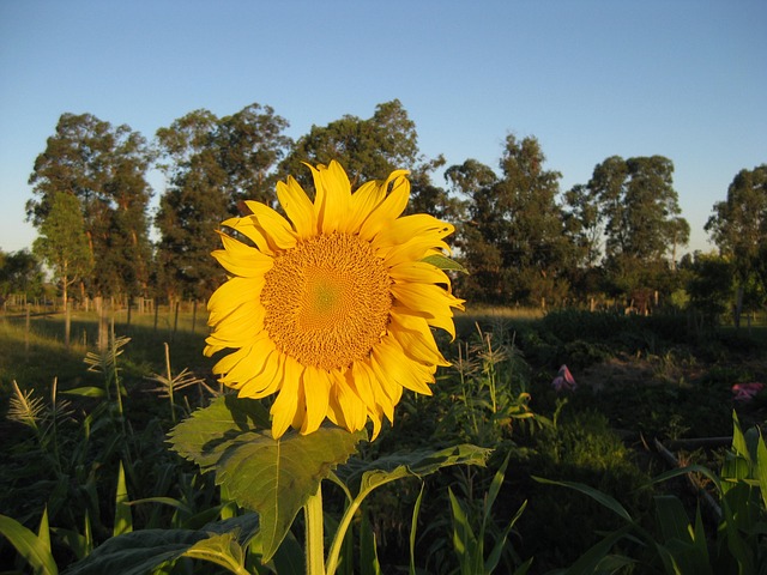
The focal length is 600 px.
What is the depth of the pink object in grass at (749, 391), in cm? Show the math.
Opposite edges: (731, 389), (764, 388)
True size ~ 33.5 cm
Apparent size = sqrt((764 - 731)**2 + (389 - 388)**2) = 33 px
Depth = focal length * true size / apparent size = 600 * 33.5 / 33 = 609.1 cm
